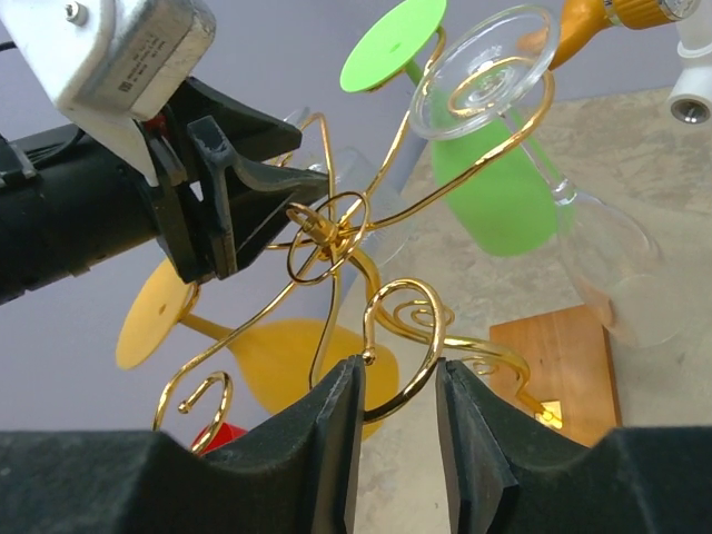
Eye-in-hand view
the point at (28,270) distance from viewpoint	19.8 centimetres
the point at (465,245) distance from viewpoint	63.6 centimetres
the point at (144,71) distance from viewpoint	14.4 centimetres
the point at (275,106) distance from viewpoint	68.3 centimetres
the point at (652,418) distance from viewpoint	38.0 centimetres
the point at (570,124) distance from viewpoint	61.7 centimetres
